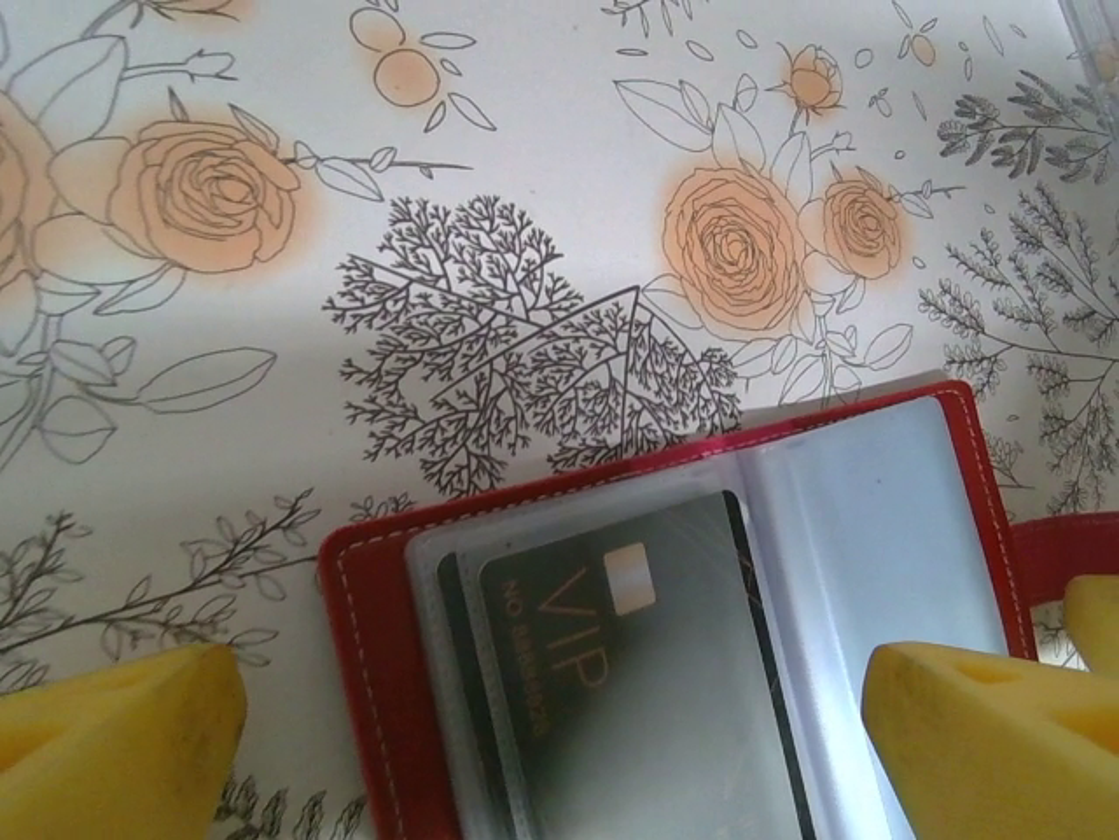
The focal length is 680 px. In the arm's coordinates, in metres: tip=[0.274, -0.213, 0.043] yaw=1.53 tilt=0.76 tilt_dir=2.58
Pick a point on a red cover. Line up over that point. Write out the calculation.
Red cover: at (1035, 559)
Spot straight below the gripper: (529, 653)
Error right in the picture ≈ 0.136 m
Error up in the picture ≈ 0.013 m
Picture right, in the arm's axes = (cos(yaw), sin(yaw)) = (cos(1.53), sin(1.53)) = (0.041, 0.999)
Picture up, in the arm's axes = (-sin(yaw), cos(yaw)) = (-0.999, 0.041)
Move = error right × picture right + error up × picture up = 0.136 × (0.041, 0.999) + 0.013 × (-0.999, 0.041) = (-0.007, 0.136) m
New position = tip + move = (0.274, -0.213) + (-0.007, 0.136) = (0.267, -0.077) m
Length of the move = √((-0.007)² + 0.136²) = 0.136 m
Already lined up (within 0.02 m)? 0.136 ≥ 0.02, so no
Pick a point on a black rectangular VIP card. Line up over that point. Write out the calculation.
Black rectangular VIP card: at (647, 718)
Spot straight below the gripper: (529, 653)
Error right in the picture ≈ 0.022 m
Error up in the picture ≈ -0.012 m
Picture right, in the arm's axes = (cos(yaw), sin(yaw)) = (cos(1.53), sin(1.53)) = (0.041, 0.999)
Picture up, in the arm's axes = (-sin(yaw), cos(yaw)) = (-0.999, 0.041)
Move = error right × picture right + error up × picture up = 0.022 × (0.041, 0.999) + (-0.012) × (-0.999, 0.041) = (0.013, 0.021) m
New position = tip + move = (0.274, -0.213) + (0.013, 0.021) = (0.287, -0.192) m
Length of the move = √(0.013² + 0.021²) = 0.025 m
Already lined up (within 0.02 m)? 0.025 ≥ 0.02, so no
